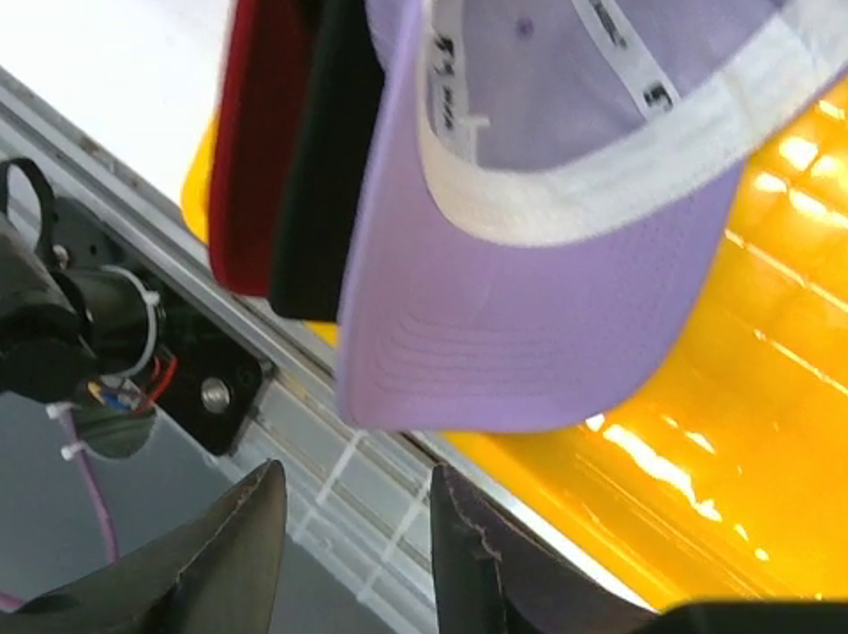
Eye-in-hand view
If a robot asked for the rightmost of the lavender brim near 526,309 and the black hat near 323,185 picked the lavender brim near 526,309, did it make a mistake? no
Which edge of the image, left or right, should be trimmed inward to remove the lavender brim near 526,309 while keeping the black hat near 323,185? right
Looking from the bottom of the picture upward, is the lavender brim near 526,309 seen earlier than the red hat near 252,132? yes
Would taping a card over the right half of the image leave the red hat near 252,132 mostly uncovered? yes
